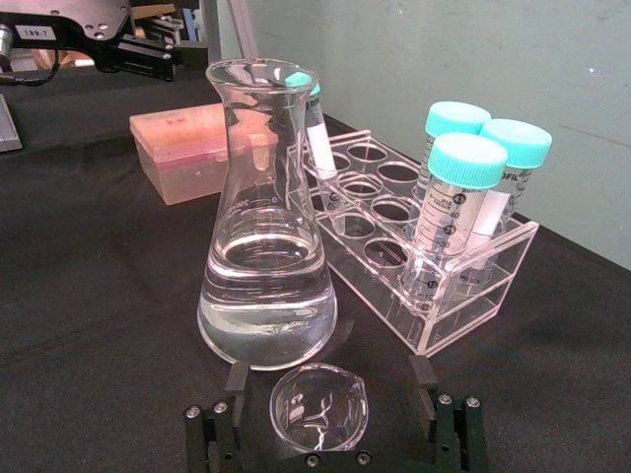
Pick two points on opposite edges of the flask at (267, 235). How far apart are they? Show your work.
True size ≈ 15.8 cm
Endpoints: (267, 60), (267, 370)
Size in the image = 370 − 60 = 310 px
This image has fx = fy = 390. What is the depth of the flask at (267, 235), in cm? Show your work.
Distance from the camera = focal length × true size / size in the image = 390 × 15.8 / 310 = 19.9 cm
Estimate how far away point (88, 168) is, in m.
0.38
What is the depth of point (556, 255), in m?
0.32
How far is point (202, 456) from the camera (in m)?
0.12
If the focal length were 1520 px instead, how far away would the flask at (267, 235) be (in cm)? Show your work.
Distance from the camera = focal length × true size / size in the image = 1520 × 15.8 / 310 = 77.5 cm
